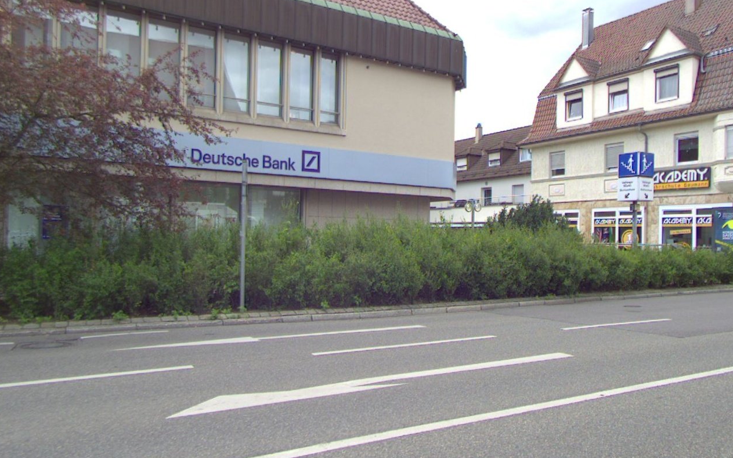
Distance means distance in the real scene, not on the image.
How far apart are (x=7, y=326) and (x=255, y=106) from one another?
9977mm

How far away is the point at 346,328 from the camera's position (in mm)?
8748

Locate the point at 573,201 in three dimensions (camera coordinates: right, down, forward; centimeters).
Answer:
(1198, -153, 3323)

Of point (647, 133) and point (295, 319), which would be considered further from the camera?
point (647, 133)

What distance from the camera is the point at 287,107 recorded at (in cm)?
1749

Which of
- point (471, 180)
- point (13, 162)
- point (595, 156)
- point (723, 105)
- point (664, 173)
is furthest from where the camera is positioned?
point (471, 180)

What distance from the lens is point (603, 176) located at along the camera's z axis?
103 feet

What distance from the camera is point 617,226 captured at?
119 ft

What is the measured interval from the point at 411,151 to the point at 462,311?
913 centimetres

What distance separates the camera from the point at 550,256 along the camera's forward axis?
47.1 feet

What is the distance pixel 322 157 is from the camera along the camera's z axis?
17.5 meters

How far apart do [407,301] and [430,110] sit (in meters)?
9.66

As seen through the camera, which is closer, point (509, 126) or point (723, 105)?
point (723, 105)

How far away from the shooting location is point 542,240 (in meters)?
14.2

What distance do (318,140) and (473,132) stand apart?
117 ft

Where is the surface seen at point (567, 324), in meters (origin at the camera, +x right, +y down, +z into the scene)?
(3.25, 1.49, 9.33)

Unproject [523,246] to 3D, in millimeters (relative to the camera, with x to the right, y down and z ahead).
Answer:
(3702, 407, 13528)

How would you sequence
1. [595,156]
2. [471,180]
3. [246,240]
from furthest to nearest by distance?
[471,180], [595,156], [246,240]

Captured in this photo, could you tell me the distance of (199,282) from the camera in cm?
1042

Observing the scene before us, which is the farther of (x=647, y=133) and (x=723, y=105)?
(x=647, y=133)

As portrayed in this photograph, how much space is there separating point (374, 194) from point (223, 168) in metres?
5.67

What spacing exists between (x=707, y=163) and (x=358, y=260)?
885 inches

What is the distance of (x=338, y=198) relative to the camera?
18936 mm
